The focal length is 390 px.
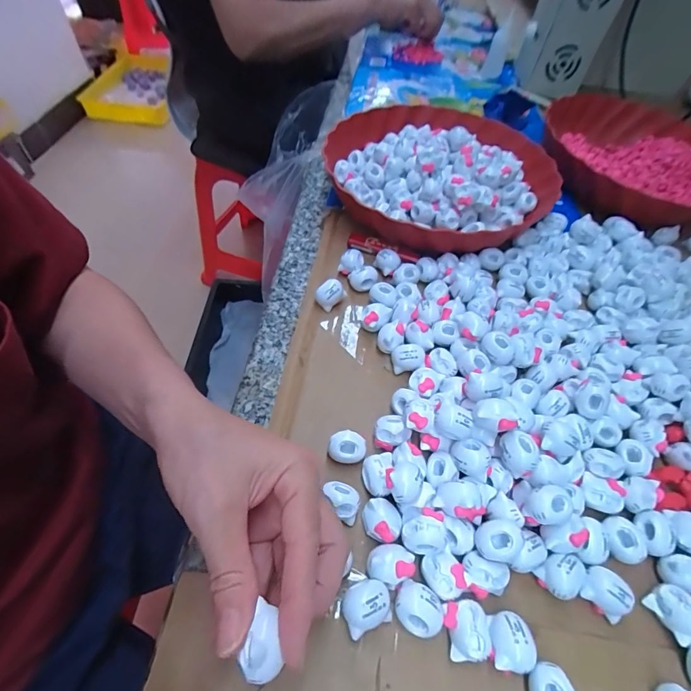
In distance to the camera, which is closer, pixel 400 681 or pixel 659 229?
pixel 400 681

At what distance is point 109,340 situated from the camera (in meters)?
0.266

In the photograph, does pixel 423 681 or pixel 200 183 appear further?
pixel 200 183

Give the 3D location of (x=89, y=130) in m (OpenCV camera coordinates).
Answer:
(-1.168, -0.980, 1.768)

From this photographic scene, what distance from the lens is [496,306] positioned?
34.4 centimetres

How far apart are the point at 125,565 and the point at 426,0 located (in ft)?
2.828

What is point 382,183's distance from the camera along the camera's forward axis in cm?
40.5

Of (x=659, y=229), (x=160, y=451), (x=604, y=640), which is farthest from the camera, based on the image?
(x=659, y=229)

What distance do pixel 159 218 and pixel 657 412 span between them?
80.56 inches

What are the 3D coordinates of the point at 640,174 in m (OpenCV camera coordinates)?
(0.376, -0.217, 0.493)

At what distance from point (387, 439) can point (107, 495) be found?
26.8cm

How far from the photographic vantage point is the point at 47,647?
0.935 ft

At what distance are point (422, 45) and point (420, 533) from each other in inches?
31.71

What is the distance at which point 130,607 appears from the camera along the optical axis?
0.392 meters

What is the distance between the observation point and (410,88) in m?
0.616

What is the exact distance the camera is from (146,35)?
1.868 m

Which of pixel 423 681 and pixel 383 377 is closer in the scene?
pixel 423 681

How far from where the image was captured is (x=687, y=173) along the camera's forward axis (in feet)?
1.609

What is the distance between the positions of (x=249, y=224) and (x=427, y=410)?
134.0 centimetres

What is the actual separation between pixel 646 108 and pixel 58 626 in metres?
0.870

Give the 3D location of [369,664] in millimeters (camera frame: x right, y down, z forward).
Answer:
(12, 166, 202)

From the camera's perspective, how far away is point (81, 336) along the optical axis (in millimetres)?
274

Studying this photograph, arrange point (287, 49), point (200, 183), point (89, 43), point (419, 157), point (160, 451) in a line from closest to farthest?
point (160, 451), point (419, 157), point (287, 49), point (200, 183), point (89, 43)
